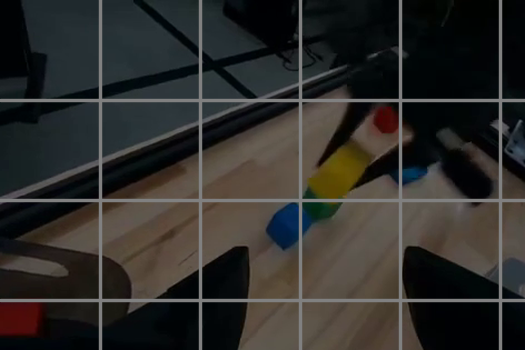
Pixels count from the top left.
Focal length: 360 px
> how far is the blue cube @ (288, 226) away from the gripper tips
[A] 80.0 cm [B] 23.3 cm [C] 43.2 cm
B
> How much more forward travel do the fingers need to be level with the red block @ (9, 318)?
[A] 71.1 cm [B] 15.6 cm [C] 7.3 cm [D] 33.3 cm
C
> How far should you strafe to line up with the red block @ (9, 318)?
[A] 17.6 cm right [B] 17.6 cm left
B
